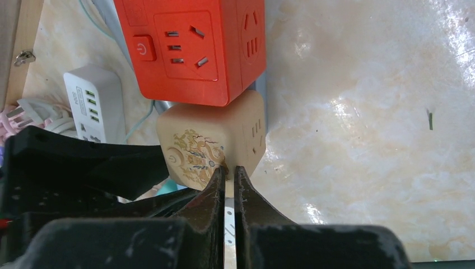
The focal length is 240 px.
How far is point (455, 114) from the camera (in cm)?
15.9
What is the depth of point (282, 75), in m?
0.192
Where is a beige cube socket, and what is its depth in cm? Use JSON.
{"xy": [212, 137], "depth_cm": 13.8}
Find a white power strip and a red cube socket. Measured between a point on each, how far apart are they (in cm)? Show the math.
White power strip: pixel (93, 83), depth ≈ 24.3 cm
Red cube socket: pixel (195, 40), depth ≈ 11.2 cm
Gap in the image plane ≈ 12.7 cm
Depth gap = 24.3 - 11.2 = 13.1 cm
Total distance = √(gap in the image plane² + depth gap²) = √(12.7² + 13.1²) = 18.2 cm
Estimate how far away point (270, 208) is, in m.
0.083
